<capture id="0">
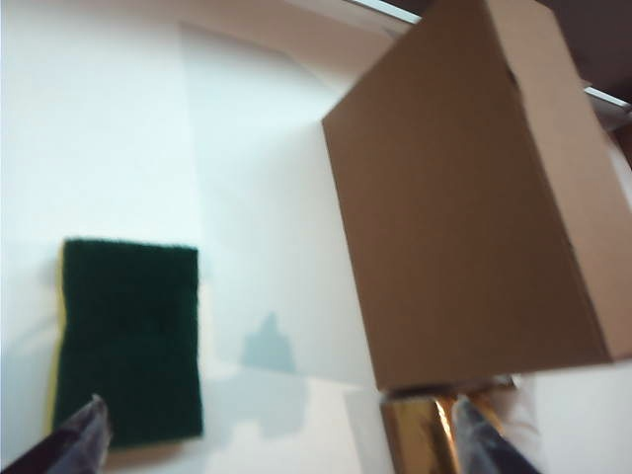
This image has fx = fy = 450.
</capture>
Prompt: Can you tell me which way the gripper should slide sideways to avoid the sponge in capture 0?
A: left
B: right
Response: B

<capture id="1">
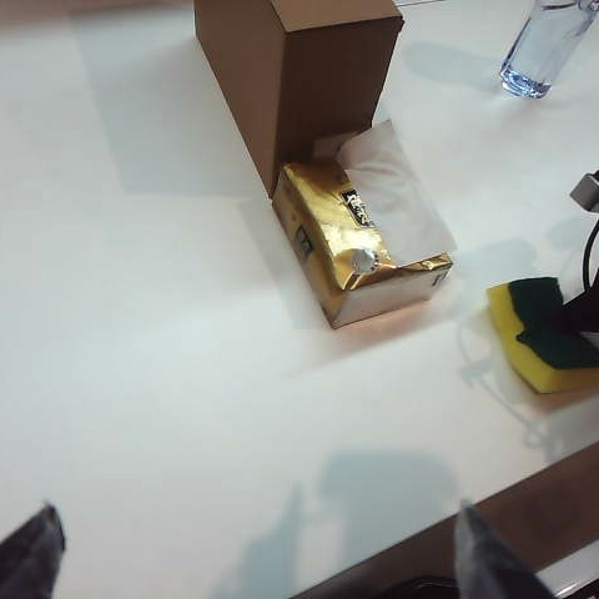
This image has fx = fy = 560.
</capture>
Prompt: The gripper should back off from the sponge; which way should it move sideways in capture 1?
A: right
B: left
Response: B

